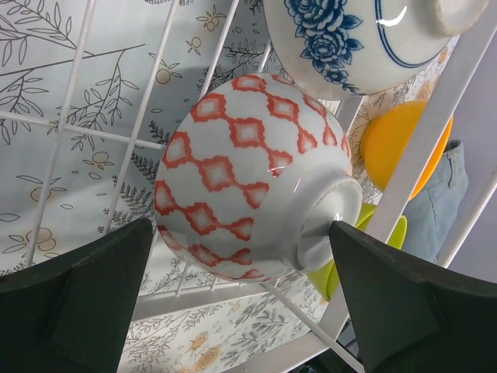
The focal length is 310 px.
Measured against the pink-patterned bowl near column 254, row 183, does the blue-and-white patterned bowl near column 342, row 48 sit left or right in the frame?
(A) left
(B) right
(B)
Camera-relative depth: does the pink-patterned bowl near column 254, row 183 move closer or farther to get to the smooth lime-yellow bowl near column 324, row 280?
(A) closer
(B) farther
(B)
For moving the pink-patterned bowl near column 254, row 183 to the smooth lime-yellow bowl near column 324, row 280, state the direction in the image: up or down.
(A) up
(B) down
(B)
Considering only width, is the pink-patterned bowl near column 254, row 183 too wide to pass between fingers opened to 2in?
(A) No
(B) Yes
(B)
hey, quick one: if someone slid the blue-and-white patterned bowl near column 342, row 48 over to the smooth lime-yellow bowl near column 324, row 280, would it be getting closer to the camera or farther from it?
(A) closer
(B) farther
(B)
The pink-patterned bowl near column 254, row 183 won't move. To reach it, does the blue-and-white patterned bowl near column 342, row 48 go up or down in the image?
(A) down
(B) up
(A)
Assuming the camera doesn't move, which way should the smooth lime-yellow bowl near column 324, row 280 be pushed sideways so it sits in the horizontal centre of the image?
(A) left
(B) right
(A)
